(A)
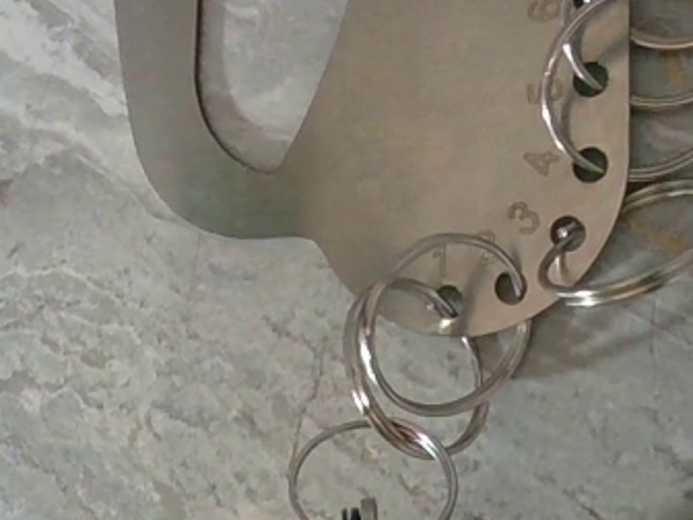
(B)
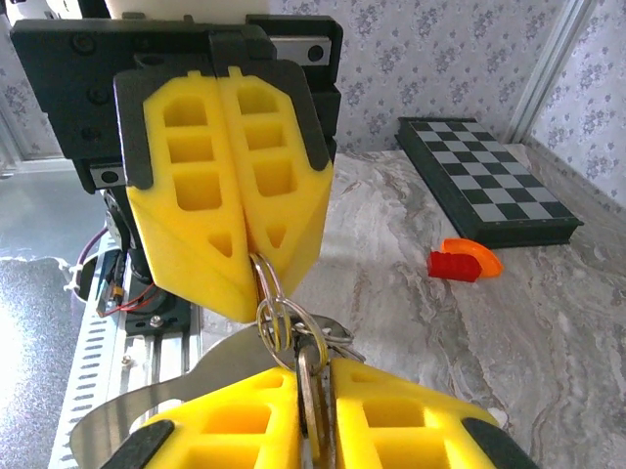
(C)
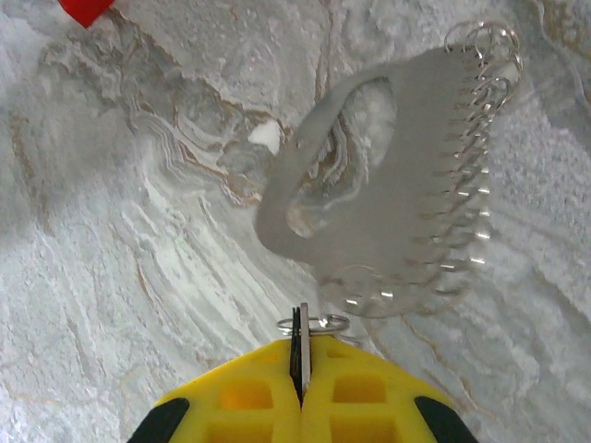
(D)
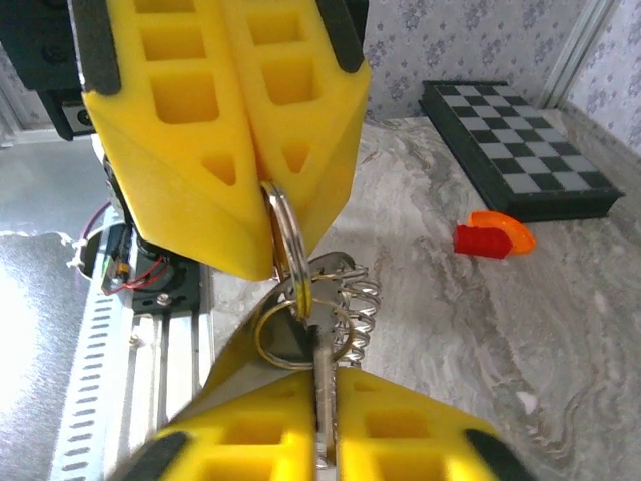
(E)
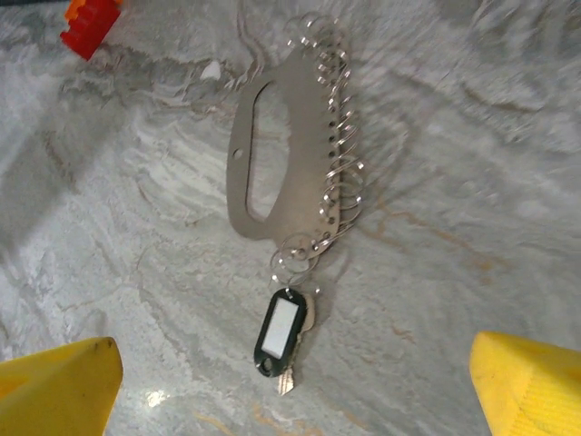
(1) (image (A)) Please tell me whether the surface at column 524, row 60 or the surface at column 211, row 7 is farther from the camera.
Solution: the surface at column 211, row 7
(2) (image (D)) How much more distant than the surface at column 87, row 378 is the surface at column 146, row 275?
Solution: 0.068 meters
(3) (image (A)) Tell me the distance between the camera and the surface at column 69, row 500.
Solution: 0.135 meters
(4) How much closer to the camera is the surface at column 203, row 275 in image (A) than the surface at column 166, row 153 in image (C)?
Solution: 0.101 meters
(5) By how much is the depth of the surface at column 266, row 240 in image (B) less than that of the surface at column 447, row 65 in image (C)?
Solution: 0.092 meters
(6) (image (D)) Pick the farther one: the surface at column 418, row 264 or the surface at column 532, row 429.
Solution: the surface at column 418, row 264
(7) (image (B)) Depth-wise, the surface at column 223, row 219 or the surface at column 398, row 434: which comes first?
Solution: the surface at column 398, row 434
